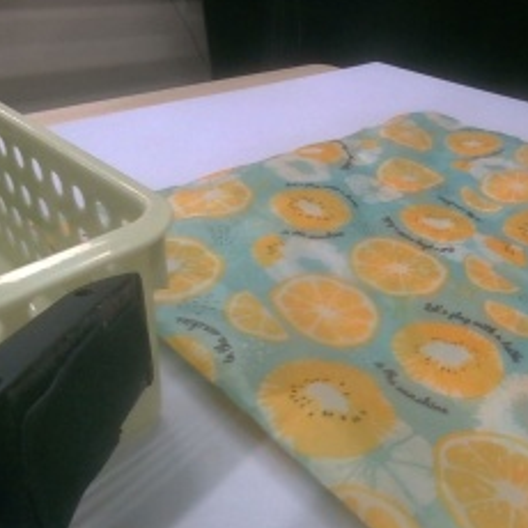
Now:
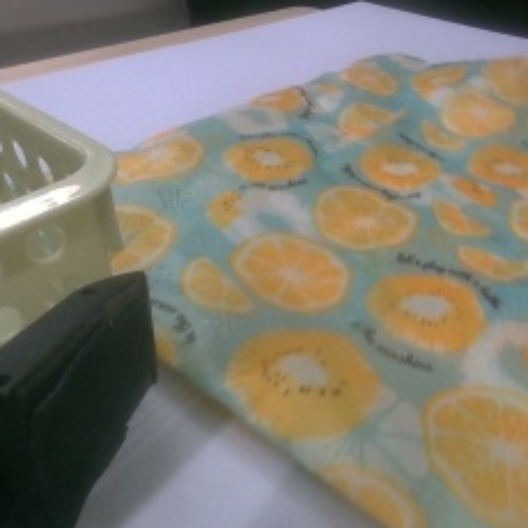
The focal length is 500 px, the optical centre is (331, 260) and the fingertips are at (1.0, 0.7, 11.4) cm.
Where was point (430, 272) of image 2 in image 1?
[456, 322]
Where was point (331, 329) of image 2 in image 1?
[356, 365]
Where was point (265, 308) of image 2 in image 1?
[298, 339]
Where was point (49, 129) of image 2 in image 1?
[110, 178]
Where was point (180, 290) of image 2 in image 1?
[223, 317]
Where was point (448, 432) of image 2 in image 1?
[458, 468]
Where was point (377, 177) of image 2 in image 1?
[414, 227]
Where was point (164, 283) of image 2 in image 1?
[209, 309]
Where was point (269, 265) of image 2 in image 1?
[305, 302]
